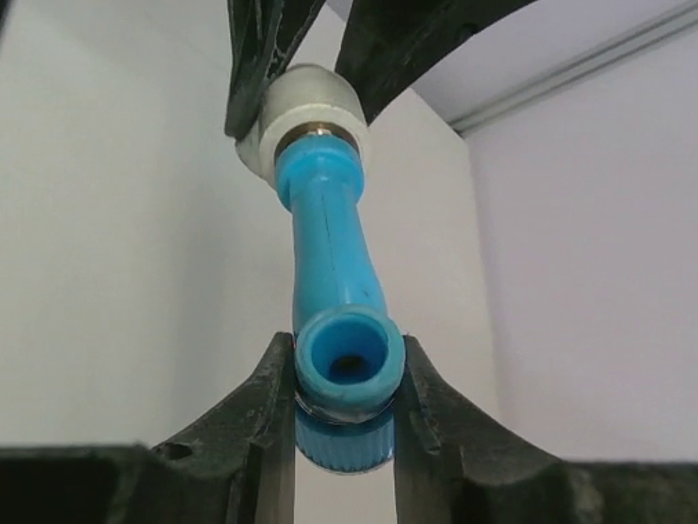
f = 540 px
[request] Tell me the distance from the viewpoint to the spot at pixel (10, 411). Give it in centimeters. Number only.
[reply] 29.4
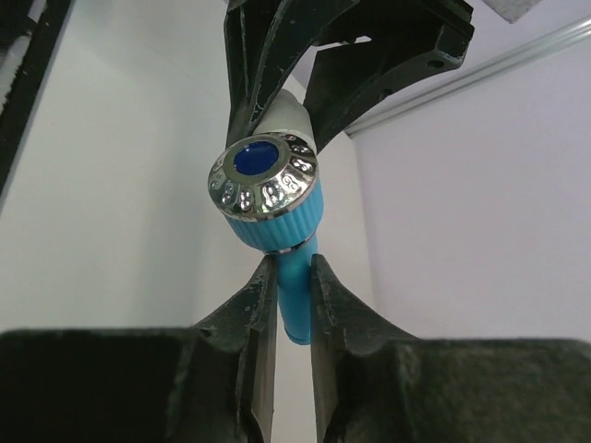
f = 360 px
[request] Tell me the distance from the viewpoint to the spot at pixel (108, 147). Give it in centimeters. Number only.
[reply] 35.9
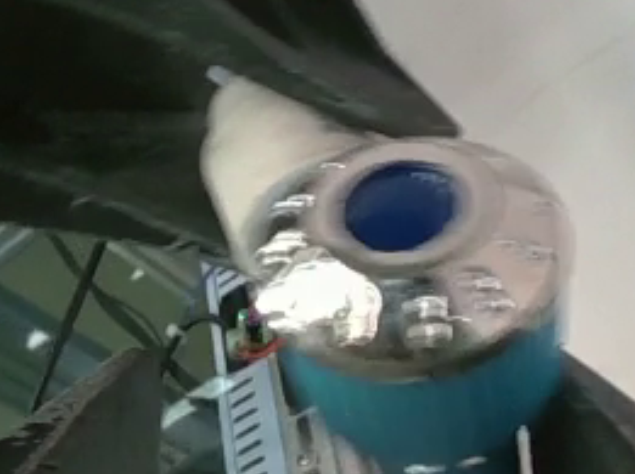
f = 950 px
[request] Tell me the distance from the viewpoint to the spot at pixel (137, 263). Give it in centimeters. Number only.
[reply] 78.5
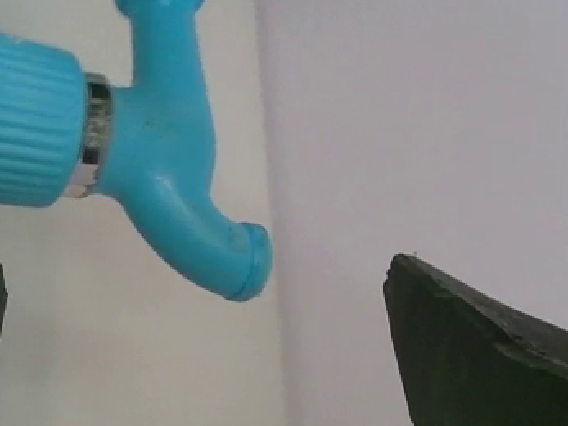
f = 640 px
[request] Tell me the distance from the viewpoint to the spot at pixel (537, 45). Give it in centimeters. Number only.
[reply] 78.7
